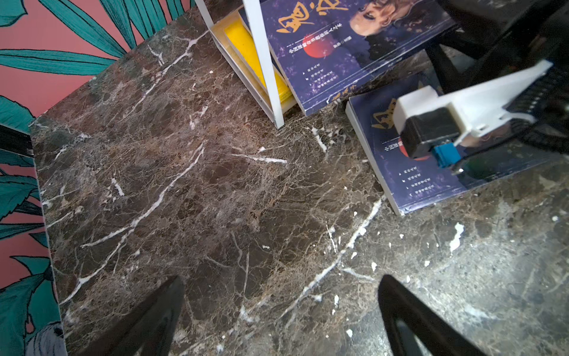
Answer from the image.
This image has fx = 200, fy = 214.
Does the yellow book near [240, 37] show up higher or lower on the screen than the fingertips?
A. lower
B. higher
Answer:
B.
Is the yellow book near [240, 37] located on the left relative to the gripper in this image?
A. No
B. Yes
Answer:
B.
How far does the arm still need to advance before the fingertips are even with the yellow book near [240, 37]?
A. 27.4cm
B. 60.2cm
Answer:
A.
